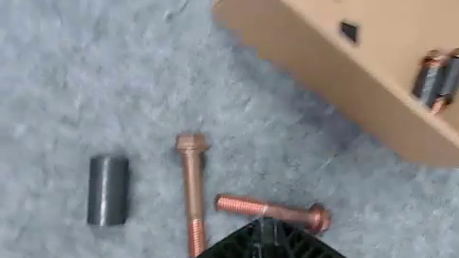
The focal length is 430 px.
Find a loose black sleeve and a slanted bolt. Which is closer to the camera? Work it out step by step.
Loose black sleeve: pixel (109, 188), depth ≈ 20.7 cm
Slanted bolt: pixel (192, 194), depth ≈ 22.8 cm
Depths: 20.7 < 22.8
Closer: loose black sleeve
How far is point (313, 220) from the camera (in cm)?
25.7
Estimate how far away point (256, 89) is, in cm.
25.5
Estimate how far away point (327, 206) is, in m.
0.278
